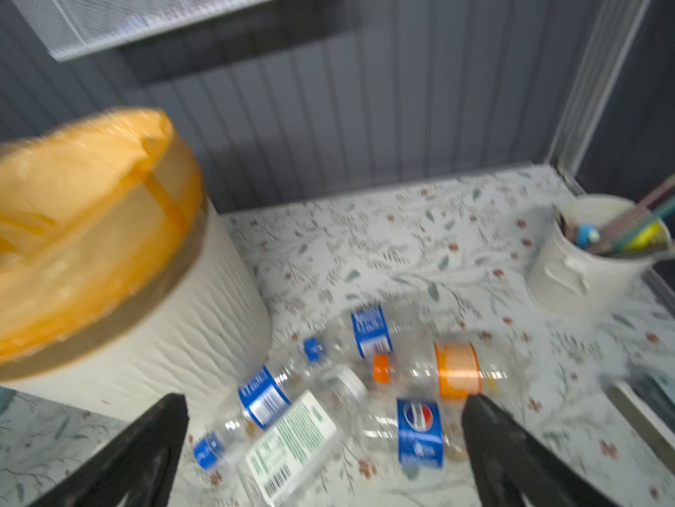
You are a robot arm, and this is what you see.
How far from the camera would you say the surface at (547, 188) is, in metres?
About 0.520 m
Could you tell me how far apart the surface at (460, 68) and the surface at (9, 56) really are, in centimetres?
About 77.9 cm
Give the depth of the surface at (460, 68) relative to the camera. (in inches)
About 18.9 in
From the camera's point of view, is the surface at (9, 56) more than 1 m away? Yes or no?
No
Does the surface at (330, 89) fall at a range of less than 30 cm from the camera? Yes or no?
No
